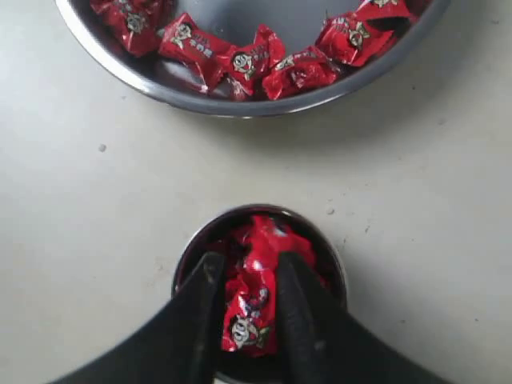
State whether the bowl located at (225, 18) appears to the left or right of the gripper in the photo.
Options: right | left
left
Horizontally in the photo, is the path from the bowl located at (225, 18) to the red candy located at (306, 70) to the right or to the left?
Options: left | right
right
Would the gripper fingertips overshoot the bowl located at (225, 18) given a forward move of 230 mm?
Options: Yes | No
Yes
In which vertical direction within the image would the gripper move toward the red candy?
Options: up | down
up
